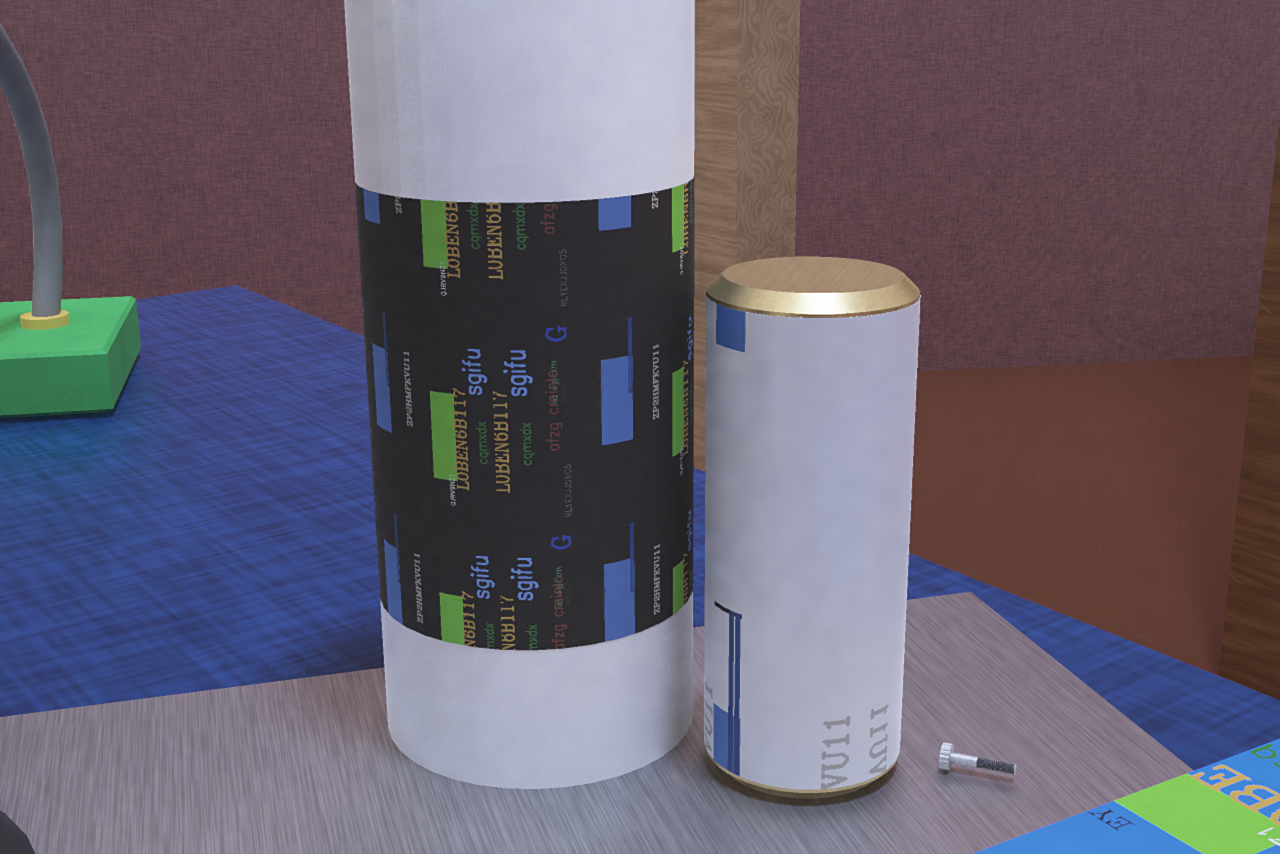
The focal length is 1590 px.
Query: The can located at <807, 520> and the bolt located at <971, 761>: distance? Report lengths in meters. Leave out the unit.
Result: 0.089
Query: Camera-to-pixel <779, 11> range? Report lengths in meters. Leave out the unit.
Result: 1.783
Query: Please estimate how far pixel <311, 151> lies from pixel <501, 784>. Report lengths in meters. Leave out the unit.
Result: 2.568
Query: Give me the difference in range between pixel <311, 151> and pixel <922, 528>, the first being farther. Report lengths in meters. Leave out the unit.
Result: 0.541
Query: Is the bolt located at <971, 761> in excess of 0.64 meters from the lens? True or false?
Result: False.
